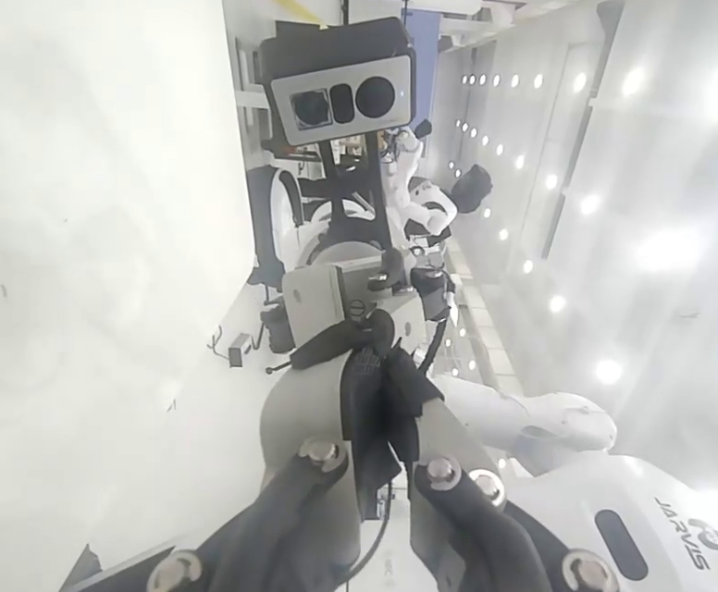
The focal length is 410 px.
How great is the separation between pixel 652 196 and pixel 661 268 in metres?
0.876

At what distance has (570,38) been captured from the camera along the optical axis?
614.1 centimetres

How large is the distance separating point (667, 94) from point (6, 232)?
6265 mm

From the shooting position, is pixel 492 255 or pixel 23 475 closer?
pixel 23 475

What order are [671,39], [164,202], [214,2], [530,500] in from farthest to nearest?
[671,39], [214,2], [164,202], [530,500]

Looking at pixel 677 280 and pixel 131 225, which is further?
pixel 677 280

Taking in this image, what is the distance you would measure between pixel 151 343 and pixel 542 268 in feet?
22.141

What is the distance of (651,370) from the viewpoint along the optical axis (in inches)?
175.30

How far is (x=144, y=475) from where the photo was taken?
1636 millimetres

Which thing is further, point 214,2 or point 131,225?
point 214,2

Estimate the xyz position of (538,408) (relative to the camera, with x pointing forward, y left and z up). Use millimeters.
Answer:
(590, -277, -176)

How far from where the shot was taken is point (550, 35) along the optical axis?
21.026 feet

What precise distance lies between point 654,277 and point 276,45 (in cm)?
562.7

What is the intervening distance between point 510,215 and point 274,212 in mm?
5506

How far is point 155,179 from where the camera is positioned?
0.472 meters

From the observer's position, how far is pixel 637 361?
4.659 m

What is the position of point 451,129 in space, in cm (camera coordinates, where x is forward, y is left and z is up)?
(734.9, -161.2, 265.2)

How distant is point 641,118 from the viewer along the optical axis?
5.135 meters

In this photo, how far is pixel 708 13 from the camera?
4.519m

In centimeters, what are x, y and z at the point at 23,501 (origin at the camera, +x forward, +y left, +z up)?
(27.8, 22.6, -14.3)

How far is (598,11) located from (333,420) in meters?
7.506

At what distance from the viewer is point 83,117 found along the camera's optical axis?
0.367 meters

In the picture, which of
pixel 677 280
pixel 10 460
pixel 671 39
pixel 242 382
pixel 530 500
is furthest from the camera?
pixel 671 39
